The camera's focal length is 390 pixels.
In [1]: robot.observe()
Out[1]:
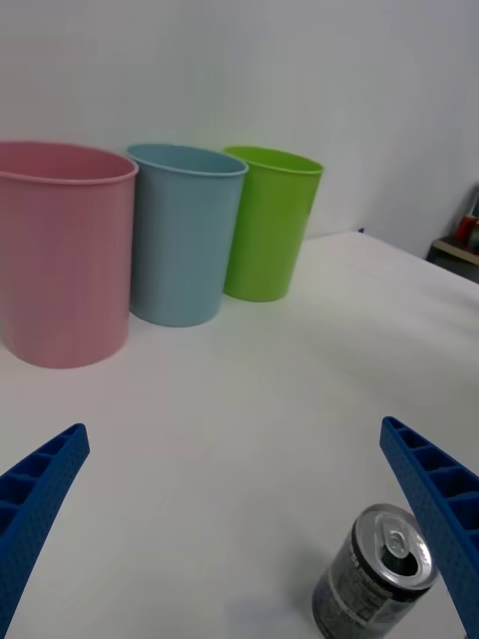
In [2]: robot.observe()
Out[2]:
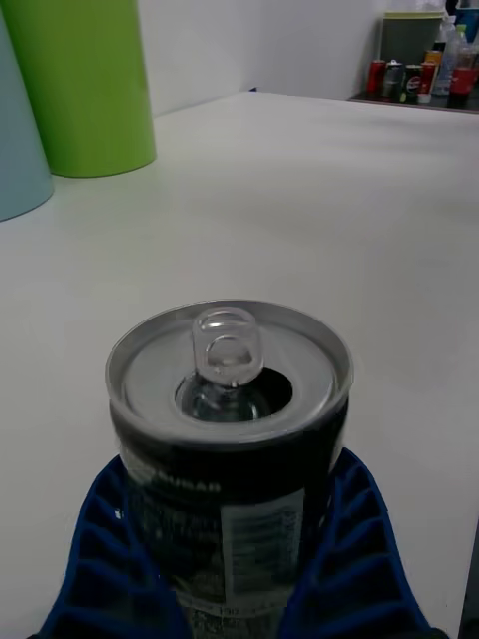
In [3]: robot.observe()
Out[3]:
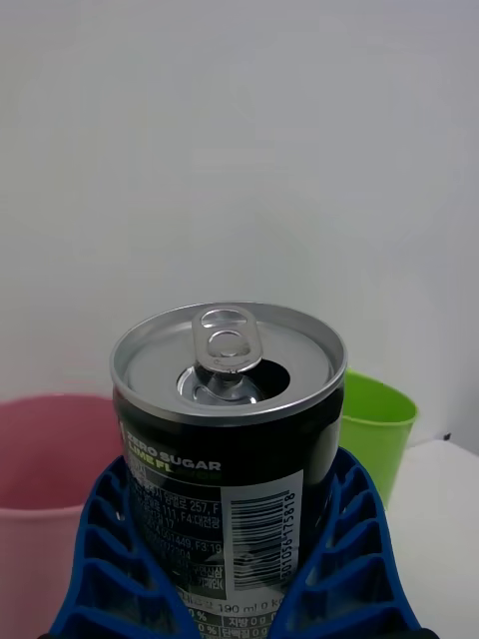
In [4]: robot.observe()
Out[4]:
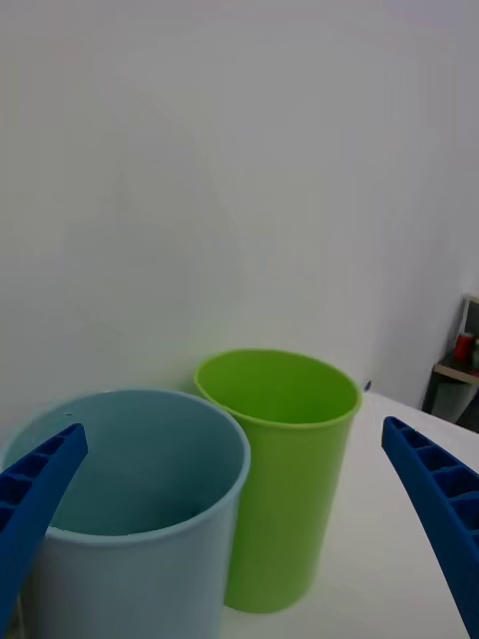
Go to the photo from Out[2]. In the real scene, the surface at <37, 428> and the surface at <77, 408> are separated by 2.0 cm, point to point.
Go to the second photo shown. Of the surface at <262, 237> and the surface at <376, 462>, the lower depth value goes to the surface at <376, 462>.
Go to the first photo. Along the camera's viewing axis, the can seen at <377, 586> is 22.8 cm out.
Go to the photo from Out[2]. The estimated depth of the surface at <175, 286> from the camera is 29.2 cm.
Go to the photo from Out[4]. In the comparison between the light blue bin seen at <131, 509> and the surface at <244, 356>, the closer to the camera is the light blue bin seen at <131, 509>.
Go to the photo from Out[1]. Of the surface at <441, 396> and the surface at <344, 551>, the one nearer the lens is the surface at <344, 551>.
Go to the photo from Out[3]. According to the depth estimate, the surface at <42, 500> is 36.8 cm from the camera.
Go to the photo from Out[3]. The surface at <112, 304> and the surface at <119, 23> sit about 25.0 cm from each other.
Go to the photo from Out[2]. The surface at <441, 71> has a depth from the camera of 136.5 cm.
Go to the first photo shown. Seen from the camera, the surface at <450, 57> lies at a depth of 98.6 cm.
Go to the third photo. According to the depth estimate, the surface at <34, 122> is 32.6 cm from the camera.
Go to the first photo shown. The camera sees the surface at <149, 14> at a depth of 48.4 cm.
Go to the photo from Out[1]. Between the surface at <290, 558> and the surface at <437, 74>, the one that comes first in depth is the surface at <290, 558>.
